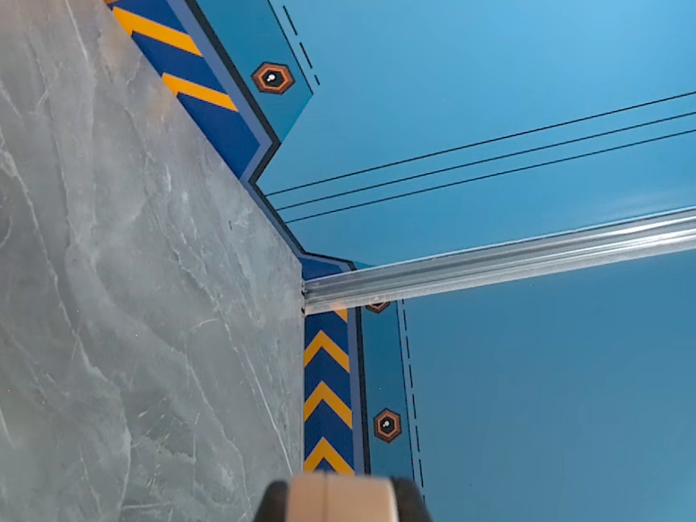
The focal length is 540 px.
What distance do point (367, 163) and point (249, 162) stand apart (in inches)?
6.11

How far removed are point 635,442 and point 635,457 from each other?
0.018 m

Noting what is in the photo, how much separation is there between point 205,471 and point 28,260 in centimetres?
26.7

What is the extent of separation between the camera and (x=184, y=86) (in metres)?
0.575

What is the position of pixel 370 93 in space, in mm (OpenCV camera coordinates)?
(25, -181, 602)

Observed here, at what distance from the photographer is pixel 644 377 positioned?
2.594 ft

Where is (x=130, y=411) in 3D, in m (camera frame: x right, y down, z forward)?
(-0.174, 0.110, 0.444)

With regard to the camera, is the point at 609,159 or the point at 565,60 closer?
the point at 565,60

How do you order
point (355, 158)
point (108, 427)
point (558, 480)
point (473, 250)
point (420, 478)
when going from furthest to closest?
1. point (473, 250)
2. point (420, 478)
3. point (558, 480)
4. point (355, 158)
5. point (108, 427)

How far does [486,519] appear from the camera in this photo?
2.547 ft

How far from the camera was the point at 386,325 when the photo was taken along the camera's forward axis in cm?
93.6

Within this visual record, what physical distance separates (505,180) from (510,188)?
0.021 m

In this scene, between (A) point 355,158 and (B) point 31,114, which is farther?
(A) point 355,158

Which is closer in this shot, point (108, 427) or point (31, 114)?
point (31, 114)

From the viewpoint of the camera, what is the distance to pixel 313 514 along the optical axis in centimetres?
8.1

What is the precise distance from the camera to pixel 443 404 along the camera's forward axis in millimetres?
856

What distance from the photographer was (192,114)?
610 millimetres

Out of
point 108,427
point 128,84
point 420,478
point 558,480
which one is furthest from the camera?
point 420,478

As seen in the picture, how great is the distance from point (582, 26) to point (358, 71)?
0.234 meters

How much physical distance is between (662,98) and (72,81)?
633mm

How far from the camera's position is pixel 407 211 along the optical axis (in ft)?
2.653

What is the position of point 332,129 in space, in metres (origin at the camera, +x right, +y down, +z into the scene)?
(-0.020, -0.153, 0.651)

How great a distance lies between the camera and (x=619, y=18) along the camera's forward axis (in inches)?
20.97
